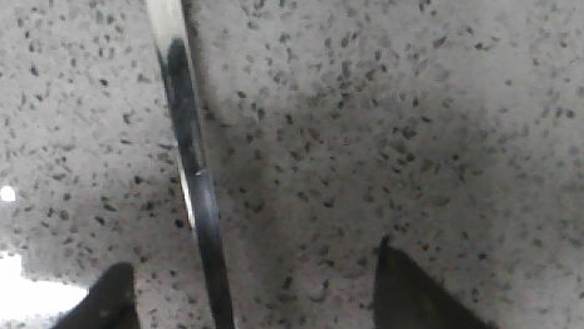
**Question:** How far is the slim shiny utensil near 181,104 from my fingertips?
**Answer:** roughly 2.1 in

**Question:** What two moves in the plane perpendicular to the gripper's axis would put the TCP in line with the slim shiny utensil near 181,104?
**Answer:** 0.7 in to the left / 1.0 in up

